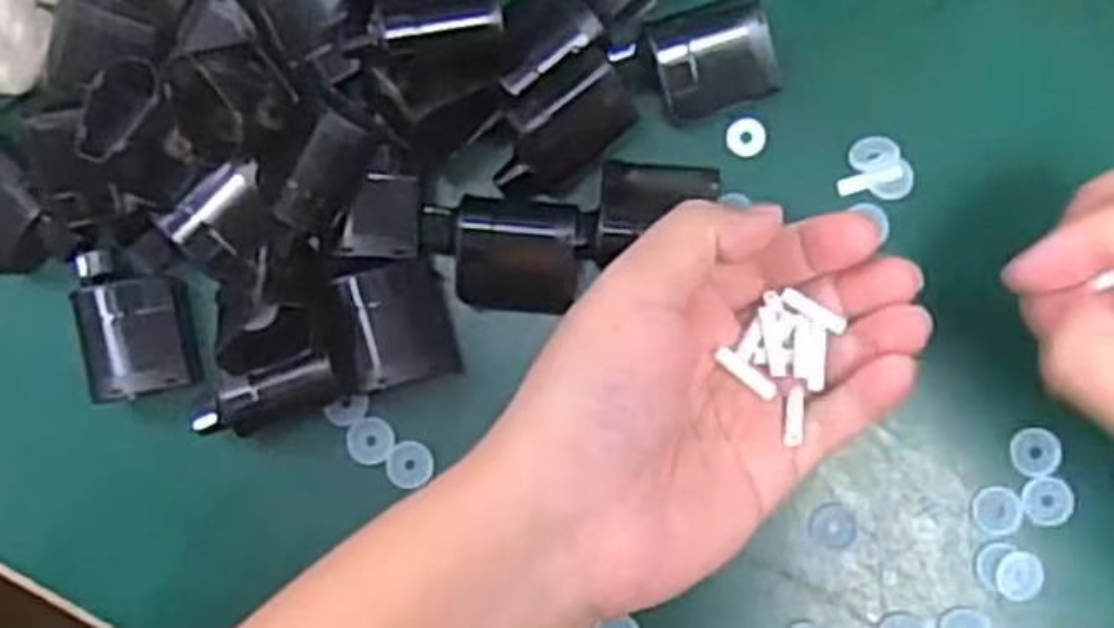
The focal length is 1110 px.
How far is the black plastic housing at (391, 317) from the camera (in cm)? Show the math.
Edge pixels: (387, 264), (415, 382)
Real size ≈ 4.4 cm
Size in the image = √((415 - 387)² + (382 - 264)²) = 121 px
Distance from the camera = focal length · real size / size in the image = 1110 · 4.4 / 121 = 40.4 cm
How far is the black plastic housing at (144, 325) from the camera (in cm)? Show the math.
Edge pixels: (101, 248), (132, 400)
Real size ≈ 5.8 cm
Size in the image = √((132 - 101)² + (400 - 248)²) = 155 px
Distance from the camera = focal length · real size / size in the image = 1110 · 5.8 / 155 = 41.5 cm
